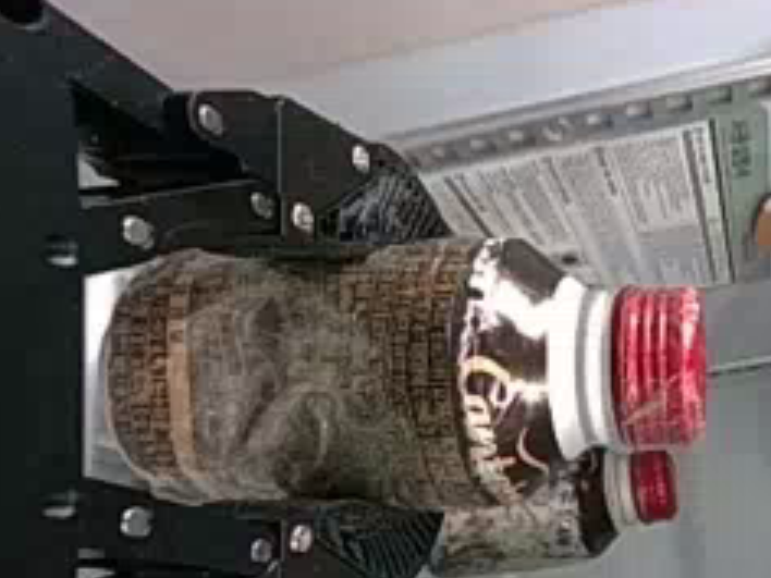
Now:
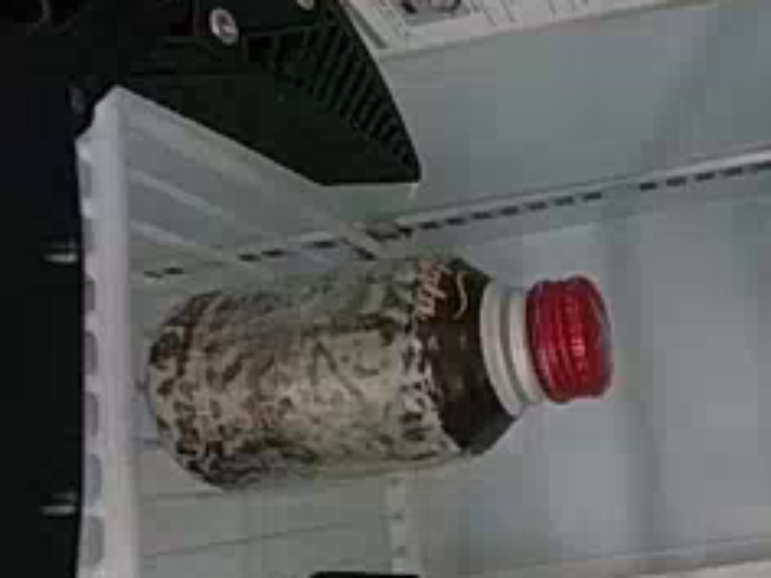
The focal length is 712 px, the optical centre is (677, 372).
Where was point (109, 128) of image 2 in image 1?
hidden
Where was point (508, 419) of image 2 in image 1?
[614, 534]
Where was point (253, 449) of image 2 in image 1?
[466, 549]
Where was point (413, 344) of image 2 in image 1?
[567, 487]
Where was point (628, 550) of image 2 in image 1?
out of view
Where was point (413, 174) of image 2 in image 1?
hidden
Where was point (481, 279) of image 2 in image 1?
[601, 448]
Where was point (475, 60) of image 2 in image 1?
hidden
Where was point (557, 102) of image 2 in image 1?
hidden
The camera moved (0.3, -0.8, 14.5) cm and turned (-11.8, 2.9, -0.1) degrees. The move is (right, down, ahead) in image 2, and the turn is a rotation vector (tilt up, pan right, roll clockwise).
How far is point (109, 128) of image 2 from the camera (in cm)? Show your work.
In image 1: hidden, so can't triangulate
Depth by eye ≈ 20.3 cm
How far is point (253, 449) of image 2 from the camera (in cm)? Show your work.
In image 1: (466, 549)
Lens distortion: small
Corrected for the turn = (466, 549) rotated by (11.8, -2.9, 0.1) degrees = (433, 400)
Disparity in x = 433 - 253 = 180 px
Pixels from centre = 433 - 677 = -244 px
Depth = (focal length * move right - pixels from centre * move ahead) / disparity = (712 * 0.3 - (-244) * 14.5) / 180 = (213.6 - (-3538)) / 180 = 3751.6 / 180 = 20.8 cm
